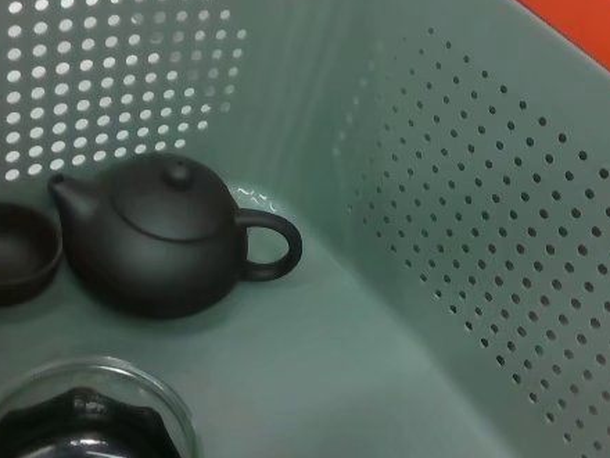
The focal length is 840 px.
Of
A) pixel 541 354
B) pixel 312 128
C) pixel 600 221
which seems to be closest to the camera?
pixel 600 221

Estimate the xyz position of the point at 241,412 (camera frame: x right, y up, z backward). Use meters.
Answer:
(-0.028, -0.082, -0.381)

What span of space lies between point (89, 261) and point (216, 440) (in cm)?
9.5

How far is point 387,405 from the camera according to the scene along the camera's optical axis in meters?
0.406

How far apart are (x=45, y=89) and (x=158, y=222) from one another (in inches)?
2.82

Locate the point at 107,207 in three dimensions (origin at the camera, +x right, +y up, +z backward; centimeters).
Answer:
(-8.5, 0.9, -36.3)

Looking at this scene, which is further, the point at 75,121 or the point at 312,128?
the point at 312,128

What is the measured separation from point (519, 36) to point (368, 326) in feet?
0.568

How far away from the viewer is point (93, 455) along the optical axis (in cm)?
31.3

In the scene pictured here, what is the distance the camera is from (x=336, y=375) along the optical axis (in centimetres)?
41.1

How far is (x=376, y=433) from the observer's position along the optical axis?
394 millimetres

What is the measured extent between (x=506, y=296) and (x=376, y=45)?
131mm

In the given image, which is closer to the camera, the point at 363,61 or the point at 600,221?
the point at 600,221

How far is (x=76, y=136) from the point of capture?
14.88 inches

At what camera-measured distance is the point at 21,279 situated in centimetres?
36.8

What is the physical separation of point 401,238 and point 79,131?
0.164 m

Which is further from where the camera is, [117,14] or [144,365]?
[144,365]

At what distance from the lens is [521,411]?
1.297ft

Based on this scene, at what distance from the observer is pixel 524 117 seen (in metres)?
0.341

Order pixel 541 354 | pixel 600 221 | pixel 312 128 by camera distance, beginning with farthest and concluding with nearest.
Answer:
pixel 312 128 → pixel 541 354 → pixel 600 221

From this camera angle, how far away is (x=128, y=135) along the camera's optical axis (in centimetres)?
39.7

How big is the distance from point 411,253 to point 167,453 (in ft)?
0.534

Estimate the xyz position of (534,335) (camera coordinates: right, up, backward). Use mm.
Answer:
(102, -47, -377)
